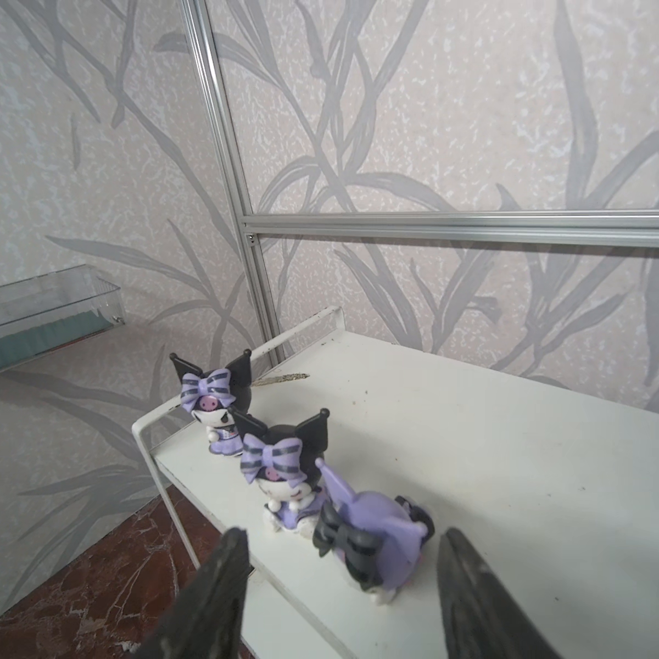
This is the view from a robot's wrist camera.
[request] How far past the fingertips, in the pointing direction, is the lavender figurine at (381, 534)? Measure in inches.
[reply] 1.1 inches
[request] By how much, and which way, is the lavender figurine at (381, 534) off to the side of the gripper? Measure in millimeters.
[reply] 17 millimeters right
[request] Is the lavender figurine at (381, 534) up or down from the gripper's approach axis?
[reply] down
